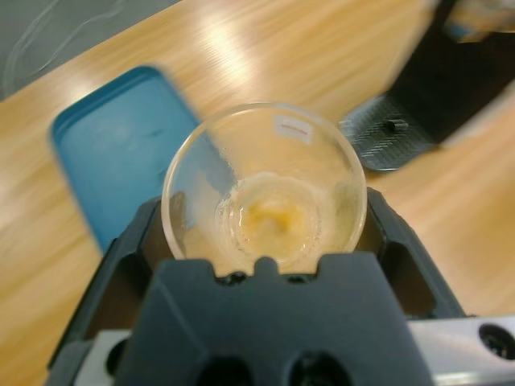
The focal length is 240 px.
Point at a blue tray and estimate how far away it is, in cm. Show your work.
Pixel: (117, 140)
Edges: (71, 188), (191, 112)
Span in pixels = sqrt((191 - 71)^2 + (188 - 112)^2) = 142 px
Real span: about 17.0 cm
Depth = focal length * real span / span in pixels = 240 * 17.0 / 142 = 28.7 cm
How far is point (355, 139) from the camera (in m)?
0.26
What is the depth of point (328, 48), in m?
0.32
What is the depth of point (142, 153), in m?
0.29
